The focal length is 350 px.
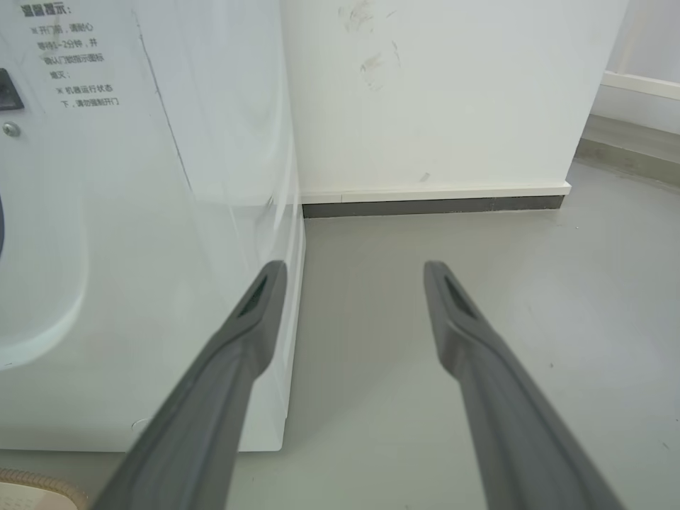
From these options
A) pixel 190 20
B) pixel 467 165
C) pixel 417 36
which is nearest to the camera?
pixel 190 20

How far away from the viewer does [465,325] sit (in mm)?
84

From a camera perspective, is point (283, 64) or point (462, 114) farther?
point (462, 114)

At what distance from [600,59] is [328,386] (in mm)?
837

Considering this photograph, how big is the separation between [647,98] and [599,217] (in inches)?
24.58

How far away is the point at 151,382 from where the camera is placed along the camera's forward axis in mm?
346

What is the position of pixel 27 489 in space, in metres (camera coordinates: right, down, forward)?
(-0.316, 0.238, 0.342)

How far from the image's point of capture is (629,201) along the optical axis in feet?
3.043

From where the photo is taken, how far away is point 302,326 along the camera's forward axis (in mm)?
657

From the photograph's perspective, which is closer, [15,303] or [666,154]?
[15,303]

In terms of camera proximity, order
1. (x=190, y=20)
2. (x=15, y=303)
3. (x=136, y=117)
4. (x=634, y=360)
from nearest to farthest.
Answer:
1. (x=136, y=117)
2. (x=190, y=20)
3. (x=15, y=303)
4. (x=634, y=360)

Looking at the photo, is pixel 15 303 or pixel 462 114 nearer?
pixel 15 303

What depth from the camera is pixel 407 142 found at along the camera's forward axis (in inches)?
31.12

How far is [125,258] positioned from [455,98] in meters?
0.712

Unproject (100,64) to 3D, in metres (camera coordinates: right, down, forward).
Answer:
(-0.114, -0.090, 0.163)

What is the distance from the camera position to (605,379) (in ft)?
1.779

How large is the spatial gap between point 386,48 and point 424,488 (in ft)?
2.443

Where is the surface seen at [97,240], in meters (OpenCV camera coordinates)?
(-0.159, -0.010, 0.230)

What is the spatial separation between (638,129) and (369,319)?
123.7 centimetres

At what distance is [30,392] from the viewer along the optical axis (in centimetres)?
35.9

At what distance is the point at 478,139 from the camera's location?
785 millimetres

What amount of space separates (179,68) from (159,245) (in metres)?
0.110

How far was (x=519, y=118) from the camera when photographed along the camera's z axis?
2.477 ft
